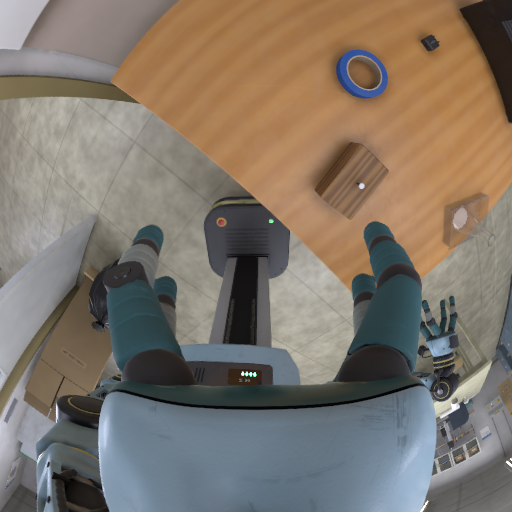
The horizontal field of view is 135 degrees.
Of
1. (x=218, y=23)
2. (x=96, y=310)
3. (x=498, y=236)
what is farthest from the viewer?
(x=498, y=236)

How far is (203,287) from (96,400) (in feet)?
4.68

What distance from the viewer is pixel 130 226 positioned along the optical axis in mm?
1338

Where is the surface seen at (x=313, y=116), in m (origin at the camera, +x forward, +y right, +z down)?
(0.374, 0.118, -0.286)

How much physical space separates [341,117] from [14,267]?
367.7cm

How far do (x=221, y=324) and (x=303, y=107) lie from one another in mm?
704

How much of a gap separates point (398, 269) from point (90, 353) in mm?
2092

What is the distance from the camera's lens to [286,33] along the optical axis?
27.4cm

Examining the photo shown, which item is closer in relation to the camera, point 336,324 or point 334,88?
point 334,88

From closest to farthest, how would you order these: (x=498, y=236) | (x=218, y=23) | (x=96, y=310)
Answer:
(x=218, y=23) → (x=96, y=310) → (x=498, y=236)

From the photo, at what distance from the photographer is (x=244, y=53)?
0.30m

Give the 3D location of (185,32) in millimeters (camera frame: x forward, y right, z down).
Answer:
(268, -149, -472)

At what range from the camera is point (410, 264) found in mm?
73

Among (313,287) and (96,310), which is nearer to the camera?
(96,310)

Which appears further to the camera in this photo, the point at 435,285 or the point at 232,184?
the point at 435,285

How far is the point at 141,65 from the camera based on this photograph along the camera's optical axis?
30.2 cm

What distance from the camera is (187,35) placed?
27.3 cm

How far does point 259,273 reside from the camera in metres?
1.01

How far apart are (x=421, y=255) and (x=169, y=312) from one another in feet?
2.30

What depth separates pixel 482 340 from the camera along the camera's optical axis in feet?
7.58

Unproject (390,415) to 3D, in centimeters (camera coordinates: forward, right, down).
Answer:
(2.5, 2.3, 2.7)

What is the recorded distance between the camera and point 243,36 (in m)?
0.28

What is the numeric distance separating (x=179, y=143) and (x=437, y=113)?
1.19 metres
